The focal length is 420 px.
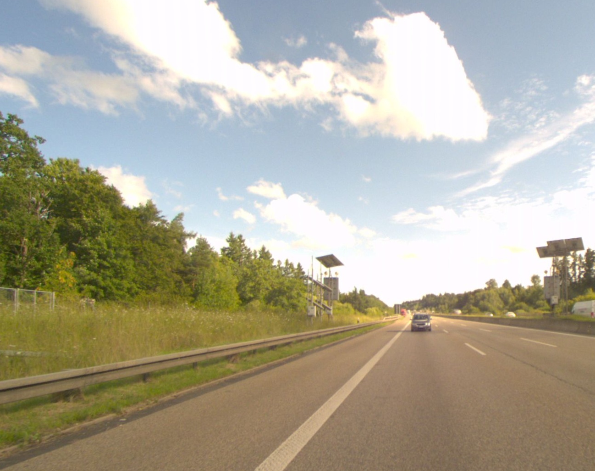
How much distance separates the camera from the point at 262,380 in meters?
11.2

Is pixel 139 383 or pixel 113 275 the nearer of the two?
pixel 139 383

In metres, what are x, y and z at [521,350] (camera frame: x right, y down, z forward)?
(9.19, 4.52, 15.09)

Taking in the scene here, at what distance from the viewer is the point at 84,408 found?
8074 mm

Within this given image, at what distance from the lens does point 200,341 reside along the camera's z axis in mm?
18675

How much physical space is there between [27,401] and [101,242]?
5400cm

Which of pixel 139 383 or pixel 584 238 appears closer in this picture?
pixel 139 383

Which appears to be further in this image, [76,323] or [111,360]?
[76,323]

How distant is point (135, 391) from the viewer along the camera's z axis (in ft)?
31.1

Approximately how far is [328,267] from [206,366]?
2673 centimetres

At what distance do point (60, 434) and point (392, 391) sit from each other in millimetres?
5531

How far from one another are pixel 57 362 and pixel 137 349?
9.85 ft

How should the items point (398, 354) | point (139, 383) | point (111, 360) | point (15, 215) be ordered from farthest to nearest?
1. point (15, 215)
2. point (398, 354)
3. point (111, 360)
4. point (139, 383)

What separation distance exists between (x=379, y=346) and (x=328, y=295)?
1751cm

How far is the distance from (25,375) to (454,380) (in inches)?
369

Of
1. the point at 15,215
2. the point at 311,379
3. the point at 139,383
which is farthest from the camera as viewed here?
the point at 15,215

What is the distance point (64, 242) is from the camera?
61.1 m

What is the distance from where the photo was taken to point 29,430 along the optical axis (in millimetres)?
6754

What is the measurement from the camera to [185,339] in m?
17.8

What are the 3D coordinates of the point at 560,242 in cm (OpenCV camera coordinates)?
(2061, 8, 2927)

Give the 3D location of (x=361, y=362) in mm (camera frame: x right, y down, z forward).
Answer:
(2227, 4337, 14006)

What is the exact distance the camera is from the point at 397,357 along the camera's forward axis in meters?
15.1

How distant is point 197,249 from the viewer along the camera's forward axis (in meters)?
88.0
